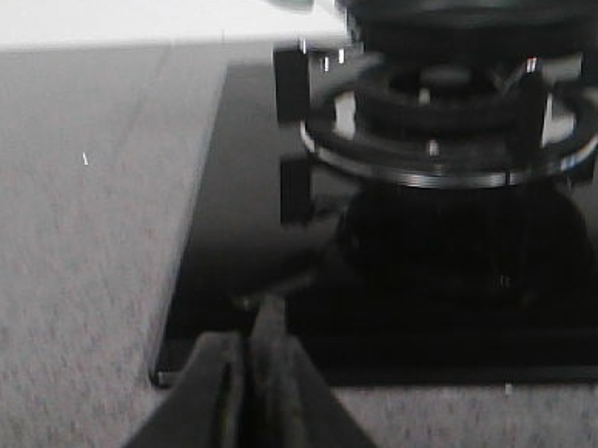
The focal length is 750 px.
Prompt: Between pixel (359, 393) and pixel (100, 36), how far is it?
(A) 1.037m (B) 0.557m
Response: B

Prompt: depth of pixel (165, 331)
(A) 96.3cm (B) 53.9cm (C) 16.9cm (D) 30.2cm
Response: D

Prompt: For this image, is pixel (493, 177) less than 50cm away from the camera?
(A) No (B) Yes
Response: B

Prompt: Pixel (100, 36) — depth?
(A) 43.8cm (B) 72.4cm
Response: B

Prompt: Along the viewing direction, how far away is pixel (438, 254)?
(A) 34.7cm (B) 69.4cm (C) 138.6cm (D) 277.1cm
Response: A

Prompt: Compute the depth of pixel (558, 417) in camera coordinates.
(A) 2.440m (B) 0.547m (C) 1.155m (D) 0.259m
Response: D

